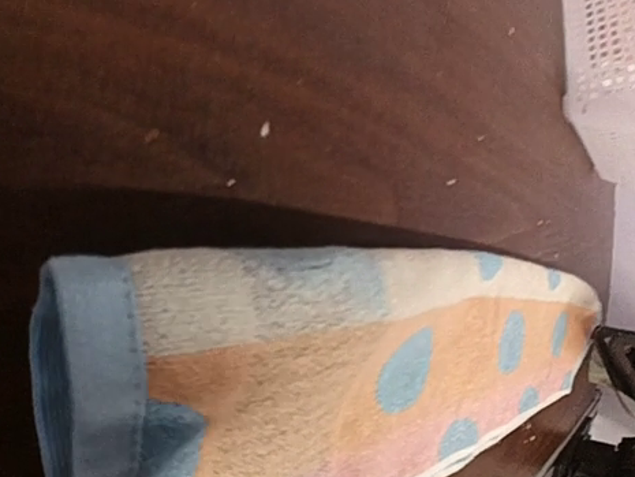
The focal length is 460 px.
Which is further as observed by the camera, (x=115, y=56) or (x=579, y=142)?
(x=579, y=142)

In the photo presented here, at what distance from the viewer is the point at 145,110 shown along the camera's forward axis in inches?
4.47

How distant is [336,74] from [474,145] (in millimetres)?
118

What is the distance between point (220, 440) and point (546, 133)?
35.9cm

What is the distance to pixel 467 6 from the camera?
9.69 inches

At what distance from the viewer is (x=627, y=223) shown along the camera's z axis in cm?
69.7

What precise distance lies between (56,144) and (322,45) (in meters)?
0.102

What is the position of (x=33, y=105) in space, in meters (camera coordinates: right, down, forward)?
(-0.067, -0.032, 0.092)

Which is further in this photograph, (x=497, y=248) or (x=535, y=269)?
(x=535, y=269)

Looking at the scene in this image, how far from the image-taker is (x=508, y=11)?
29.5 cm

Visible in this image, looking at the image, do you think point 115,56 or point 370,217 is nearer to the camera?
point 115,56

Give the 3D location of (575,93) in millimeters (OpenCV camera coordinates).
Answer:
(248, -142, 383)

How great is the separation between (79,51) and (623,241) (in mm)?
856

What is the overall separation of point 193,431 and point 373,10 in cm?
17.3

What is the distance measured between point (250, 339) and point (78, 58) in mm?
84

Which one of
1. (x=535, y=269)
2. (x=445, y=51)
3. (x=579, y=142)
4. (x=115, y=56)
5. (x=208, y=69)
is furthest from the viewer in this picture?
(x=579, y=142)

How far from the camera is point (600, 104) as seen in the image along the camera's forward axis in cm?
35.9

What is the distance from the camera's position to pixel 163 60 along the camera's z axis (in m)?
0.116

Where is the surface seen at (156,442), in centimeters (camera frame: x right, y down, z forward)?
(-3.8, 4.7, 9.5)

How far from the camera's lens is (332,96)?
0.539ft

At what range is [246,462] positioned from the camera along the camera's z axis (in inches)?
4.98

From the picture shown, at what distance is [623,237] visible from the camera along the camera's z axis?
0.702m

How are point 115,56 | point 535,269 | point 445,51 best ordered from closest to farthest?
point 115,56, point 445,51, point 535,269
